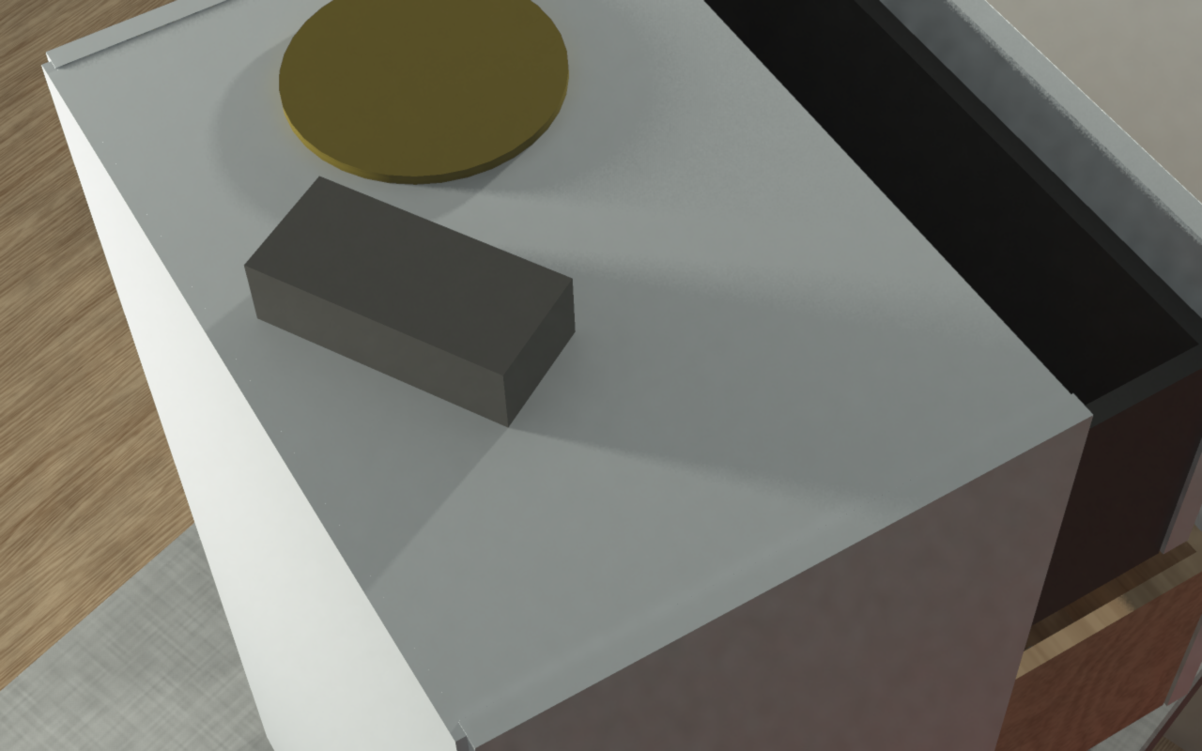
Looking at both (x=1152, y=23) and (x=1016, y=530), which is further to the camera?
(x=1152, y=23)

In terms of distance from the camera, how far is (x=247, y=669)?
101.5cm

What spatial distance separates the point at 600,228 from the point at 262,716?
0.510 m

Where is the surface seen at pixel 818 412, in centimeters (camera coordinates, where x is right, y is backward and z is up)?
(6.5, -59.4, -1.1)

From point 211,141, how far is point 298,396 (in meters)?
0.114

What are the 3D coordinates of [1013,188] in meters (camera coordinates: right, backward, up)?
(0.148, -0.718, 0.067)

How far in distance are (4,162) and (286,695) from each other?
5.496ft

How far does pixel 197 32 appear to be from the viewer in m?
0.699

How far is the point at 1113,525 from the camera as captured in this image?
70.8 cm

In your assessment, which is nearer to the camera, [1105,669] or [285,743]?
[1105,669]

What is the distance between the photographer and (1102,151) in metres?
0.673

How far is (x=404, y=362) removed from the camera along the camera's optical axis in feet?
1.953

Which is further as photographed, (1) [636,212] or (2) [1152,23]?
(2) [1152,23]

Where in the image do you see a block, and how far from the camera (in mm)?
(412,299), 590 mm

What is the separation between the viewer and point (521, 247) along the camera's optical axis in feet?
2.086

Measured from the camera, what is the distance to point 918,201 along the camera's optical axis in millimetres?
784

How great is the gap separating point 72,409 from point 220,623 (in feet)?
3.643

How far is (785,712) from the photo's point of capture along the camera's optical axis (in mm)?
626
